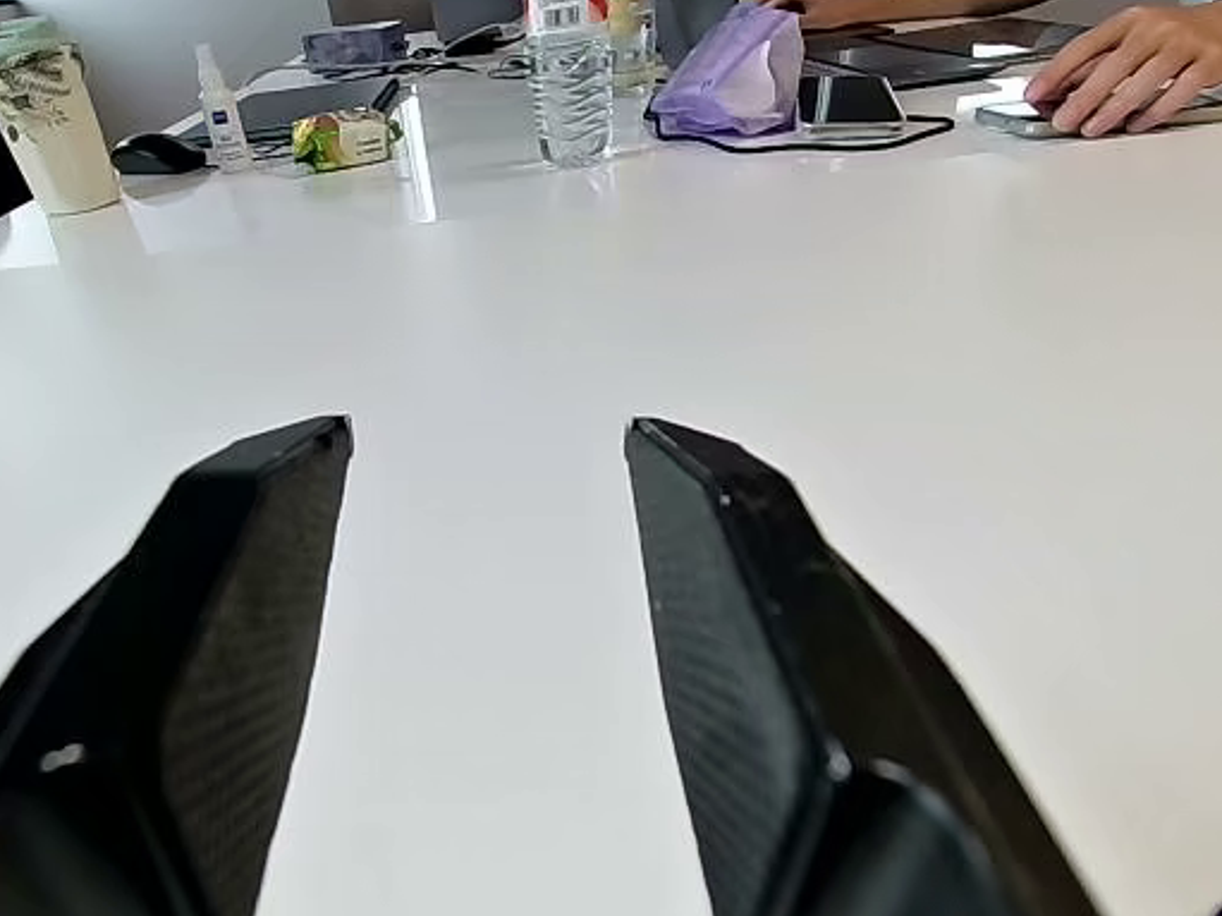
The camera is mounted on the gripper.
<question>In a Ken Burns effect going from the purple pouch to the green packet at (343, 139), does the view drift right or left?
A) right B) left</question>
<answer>B)</answer>
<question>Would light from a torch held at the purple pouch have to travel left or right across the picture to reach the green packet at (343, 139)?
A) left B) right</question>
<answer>A)</answer>
